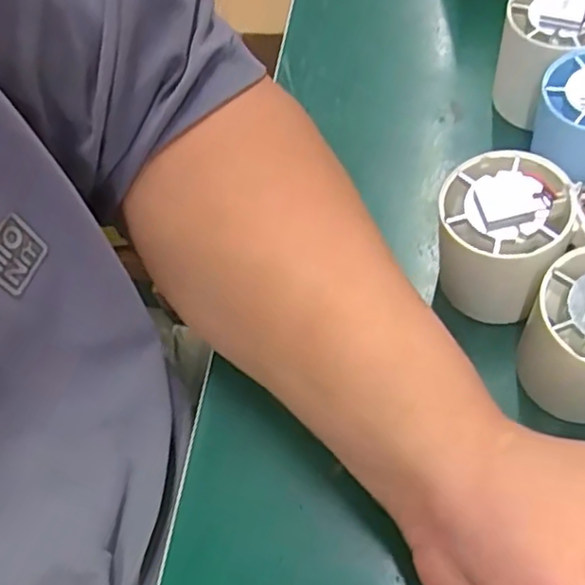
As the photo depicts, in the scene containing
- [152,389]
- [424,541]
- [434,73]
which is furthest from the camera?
[434,73]

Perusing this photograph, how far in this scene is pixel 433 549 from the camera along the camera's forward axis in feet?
0.617

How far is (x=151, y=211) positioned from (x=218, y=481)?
0.370 ft

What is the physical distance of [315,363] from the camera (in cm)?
21.3

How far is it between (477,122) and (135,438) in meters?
0.239

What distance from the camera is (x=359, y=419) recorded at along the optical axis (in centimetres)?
20.0

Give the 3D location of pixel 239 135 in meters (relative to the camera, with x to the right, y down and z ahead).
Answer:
(-0.020, -0.061, 0.260)

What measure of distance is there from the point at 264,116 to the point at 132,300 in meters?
0.092

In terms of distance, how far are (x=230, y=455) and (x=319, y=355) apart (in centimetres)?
8.3

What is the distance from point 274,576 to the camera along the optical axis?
0.244 metres

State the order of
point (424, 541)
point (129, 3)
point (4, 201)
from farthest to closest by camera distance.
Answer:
point (129, 3) > point (4, 201) > point (424, 541)

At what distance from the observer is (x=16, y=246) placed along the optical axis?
220 millimetres

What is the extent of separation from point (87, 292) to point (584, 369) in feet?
0.642

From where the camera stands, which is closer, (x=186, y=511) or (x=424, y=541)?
(x=424, y=541)

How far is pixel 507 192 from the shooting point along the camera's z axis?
10.04 inches

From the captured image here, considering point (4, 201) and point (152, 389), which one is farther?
point (152, 389)

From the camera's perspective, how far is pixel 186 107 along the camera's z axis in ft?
0.858

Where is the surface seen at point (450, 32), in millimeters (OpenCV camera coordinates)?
(96, -156, 392)

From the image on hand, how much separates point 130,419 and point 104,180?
0.319 feet

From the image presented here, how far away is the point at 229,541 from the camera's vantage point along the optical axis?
25.2 centimetres

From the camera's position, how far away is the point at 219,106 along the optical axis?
0.264 m

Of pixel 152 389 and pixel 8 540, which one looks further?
pixel 152 389

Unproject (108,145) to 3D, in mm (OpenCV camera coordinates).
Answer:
(-69, -55, 256)
